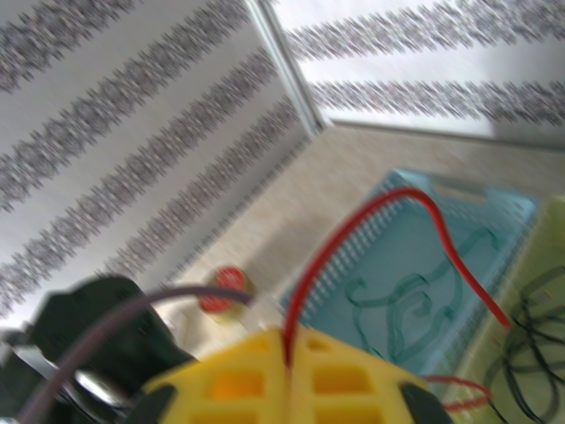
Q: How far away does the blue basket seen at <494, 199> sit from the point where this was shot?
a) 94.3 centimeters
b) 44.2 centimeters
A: b
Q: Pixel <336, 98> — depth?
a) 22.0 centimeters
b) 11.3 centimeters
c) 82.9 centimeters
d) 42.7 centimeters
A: c
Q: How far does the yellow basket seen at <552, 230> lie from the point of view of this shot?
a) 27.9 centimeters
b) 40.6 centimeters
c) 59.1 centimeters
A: b
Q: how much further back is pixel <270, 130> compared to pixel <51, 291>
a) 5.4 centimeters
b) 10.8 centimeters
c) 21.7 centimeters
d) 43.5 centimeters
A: c
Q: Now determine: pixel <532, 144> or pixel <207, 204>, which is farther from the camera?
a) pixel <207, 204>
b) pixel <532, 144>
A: a
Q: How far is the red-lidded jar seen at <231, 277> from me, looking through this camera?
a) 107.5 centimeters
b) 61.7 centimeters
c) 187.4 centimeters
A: b
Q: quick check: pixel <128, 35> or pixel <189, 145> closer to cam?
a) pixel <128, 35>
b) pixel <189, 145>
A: a
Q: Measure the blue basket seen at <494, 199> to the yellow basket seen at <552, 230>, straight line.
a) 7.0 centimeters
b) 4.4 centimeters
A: a
